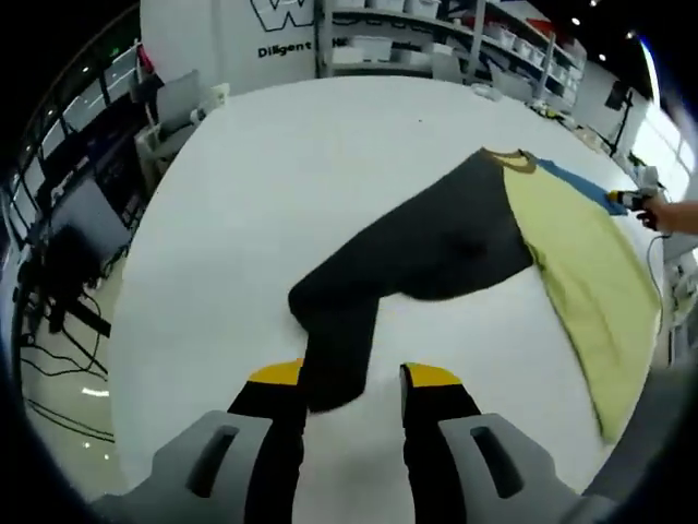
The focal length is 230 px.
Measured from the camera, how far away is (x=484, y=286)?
6.60 inches

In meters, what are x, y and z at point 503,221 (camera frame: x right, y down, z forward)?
(0.161, -0.043, 0.209)

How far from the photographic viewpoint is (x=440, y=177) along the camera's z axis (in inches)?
10.07

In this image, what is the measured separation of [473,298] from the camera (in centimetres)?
16.4

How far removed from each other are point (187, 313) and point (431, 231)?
0.730ft

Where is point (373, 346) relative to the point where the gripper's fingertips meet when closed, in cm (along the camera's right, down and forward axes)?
(1.6, 0.6, 2.1)

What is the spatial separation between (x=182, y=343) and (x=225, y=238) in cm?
10.7

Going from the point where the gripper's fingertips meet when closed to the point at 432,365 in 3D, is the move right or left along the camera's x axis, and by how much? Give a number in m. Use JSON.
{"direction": "right", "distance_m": 0.055}

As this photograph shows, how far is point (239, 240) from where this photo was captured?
0.20 m

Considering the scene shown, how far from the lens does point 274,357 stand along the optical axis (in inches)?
5.49

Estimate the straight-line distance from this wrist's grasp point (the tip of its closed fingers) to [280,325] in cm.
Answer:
5.6

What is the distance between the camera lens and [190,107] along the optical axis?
126.5 cm

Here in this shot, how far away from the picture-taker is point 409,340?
147 millimetres

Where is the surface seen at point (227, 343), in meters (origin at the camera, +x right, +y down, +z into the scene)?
(-0.091, 0.060, 0.143)

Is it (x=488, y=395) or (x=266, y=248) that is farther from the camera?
(x=266, y=248)

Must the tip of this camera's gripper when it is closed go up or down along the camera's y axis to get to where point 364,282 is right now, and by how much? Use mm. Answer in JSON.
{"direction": "up", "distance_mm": 36}

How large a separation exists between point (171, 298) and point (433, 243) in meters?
0.24

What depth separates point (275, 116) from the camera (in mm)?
405

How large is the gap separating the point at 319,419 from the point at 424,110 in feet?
1.85

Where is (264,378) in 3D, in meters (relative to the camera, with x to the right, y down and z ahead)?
(-0.038, 0.050, 0.085)

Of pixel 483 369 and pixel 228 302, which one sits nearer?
pixel 483 369

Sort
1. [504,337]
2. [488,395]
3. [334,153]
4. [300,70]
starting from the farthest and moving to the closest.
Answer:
1. [300,70]
2. [334,153]
3. [504,337]
4. [488,395]

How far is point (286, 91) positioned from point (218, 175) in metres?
0.52

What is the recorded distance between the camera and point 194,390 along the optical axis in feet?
0.39

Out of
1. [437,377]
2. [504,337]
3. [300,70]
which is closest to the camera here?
[437,377]

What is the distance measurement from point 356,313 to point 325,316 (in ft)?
0.07

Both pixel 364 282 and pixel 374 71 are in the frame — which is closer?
pixel 364 282
